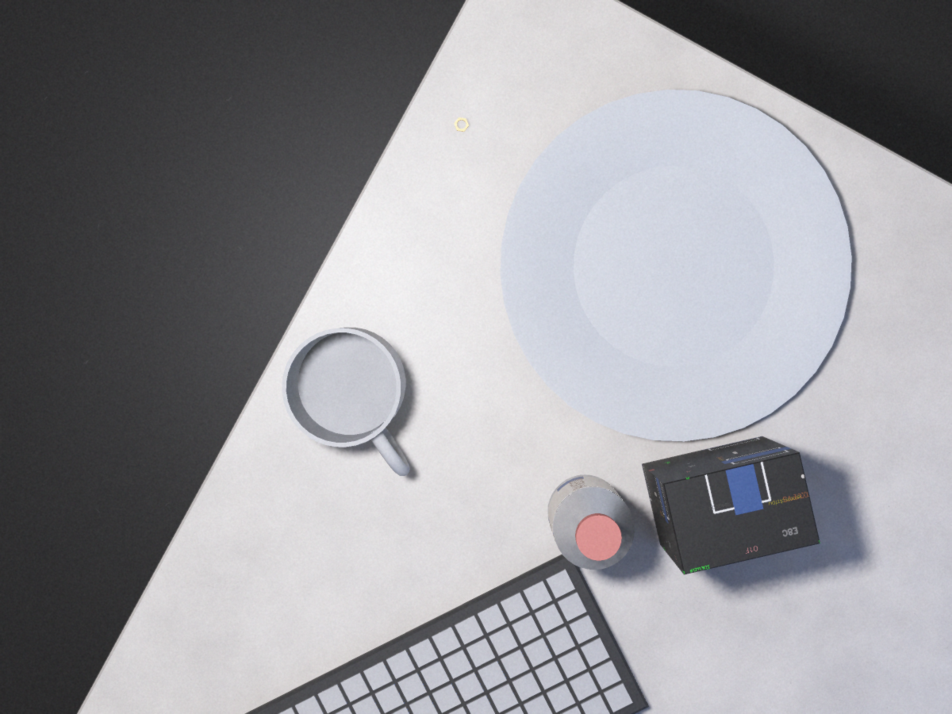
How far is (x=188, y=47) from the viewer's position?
2.005 meters

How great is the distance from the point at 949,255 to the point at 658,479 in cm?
30.5

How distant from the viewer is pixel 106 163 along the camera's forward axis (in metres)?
2.009

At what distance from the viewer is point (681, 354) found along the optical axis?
1350mm

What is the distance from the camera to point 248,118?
200.7cm

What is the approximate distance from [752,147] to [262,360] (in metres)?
0.823

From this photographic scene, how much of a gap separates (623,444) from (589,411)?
0.041 metres

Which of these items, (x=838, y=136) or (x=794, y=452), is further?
(x=838, y=136)

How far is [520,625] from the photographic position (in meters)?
1.342

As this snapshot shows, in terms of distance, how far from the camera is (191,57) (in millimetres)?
2006

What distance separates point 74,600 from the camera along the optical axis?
2020 mm

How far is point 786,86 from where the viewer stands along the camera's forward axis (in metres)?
2.006

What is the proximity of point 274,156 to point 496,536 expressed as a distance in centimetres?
78.0

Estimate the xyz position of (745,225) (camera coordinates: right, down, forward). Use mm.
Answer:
(201, -98, 1348)

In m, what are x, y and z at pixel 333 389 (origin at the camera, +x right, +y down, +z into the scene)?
(-0.106, 0.025, 1.351)

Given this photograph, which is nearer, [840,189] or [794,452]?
[794,452]

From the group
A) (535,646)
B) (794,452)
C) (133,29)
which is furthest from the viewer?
(133,29)
